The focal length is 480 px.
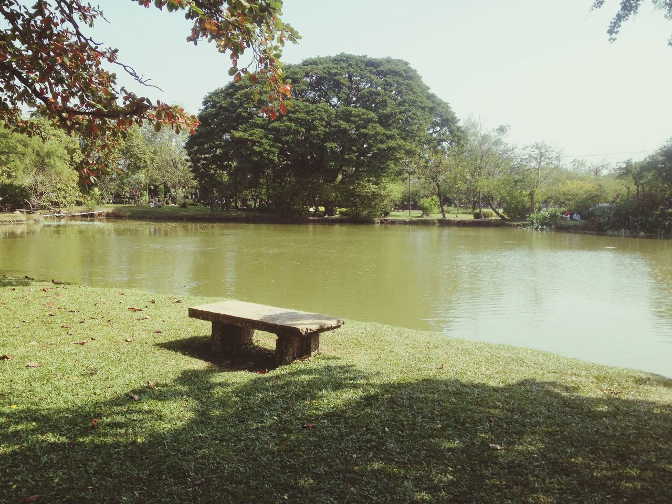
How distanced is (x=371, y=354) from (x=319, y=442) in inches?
92.5

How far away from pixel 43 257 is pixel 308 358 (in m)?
14.6

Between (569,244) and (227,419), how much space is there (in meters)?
24.8

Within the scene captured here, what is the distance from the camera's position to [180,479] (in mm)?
2740

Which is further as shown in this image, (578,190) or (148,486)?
(578,190)

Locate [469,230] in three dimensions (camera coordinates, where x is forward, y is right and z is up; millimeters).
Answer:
(34438, 9508, 1550)

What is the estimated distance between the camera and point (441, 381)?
14.3ft

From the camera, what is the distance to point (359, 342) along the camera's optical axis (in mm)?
6051

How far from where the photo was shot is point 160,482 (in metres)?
2.71

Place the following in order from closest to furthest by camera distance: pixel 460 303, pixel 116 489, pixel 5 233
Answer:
1. pixel 116 489
2. pixel 460 303
3. pixel 5 233

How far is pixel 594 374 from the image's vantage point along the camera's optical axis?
501cm

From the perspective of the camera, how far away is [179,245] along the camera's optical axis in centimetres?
2133

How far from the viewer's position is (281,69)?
4.76 metres

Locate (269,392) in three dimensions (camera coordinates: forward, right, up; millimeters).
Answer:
(4016, -551, -1165)

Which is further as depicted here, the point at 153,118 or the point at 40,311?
the point at 40,311

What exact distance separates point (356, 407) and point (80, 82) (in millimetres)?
4806

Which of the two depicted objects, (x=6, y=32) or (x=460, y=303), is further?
(x=460, y=303)

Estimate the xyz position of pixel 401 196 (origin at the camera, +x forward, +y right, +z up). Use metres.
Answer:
(46.09, 6.23, 5.33)

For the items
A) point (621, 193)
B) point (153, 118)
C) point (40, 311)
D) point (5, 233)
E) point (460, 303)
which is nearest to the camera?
point (153, 118)

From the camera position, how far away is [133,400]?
3807 mm

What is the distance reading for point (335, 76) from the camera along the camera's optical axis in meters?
39.1

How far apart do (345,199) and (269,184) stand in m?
7.97

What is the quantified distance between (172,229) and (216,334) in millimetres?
28028
